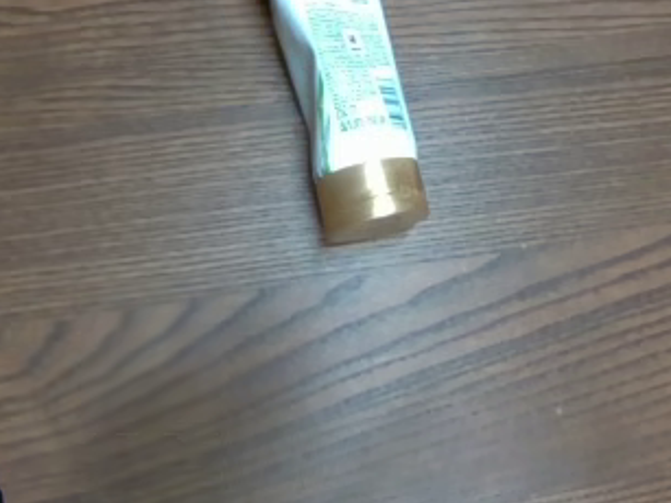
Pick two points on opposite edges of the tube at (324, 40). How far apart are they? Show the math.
Actual size ≈ 4.7 cm
Edge pixels: (284, 53), (383, 23)
Size in the image = √((383 − 284)² + (53 − 23)²) = 103 px
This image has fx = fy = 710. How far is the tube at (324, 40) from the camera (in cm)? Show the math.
Distance from the camera = focal length × actual size / size in the image = 710 × 4.7 / 103 = 32.4 cm
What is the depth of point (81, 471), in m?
0.327
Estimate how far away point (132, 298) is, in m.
0.336
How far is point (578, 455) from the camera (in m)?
0.352
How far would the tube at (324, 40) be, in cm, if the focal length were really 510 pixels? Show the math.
Distance from the camera = focal length × actual size / size in the image = 510 × 4.7 / 103 = 23.3 cm
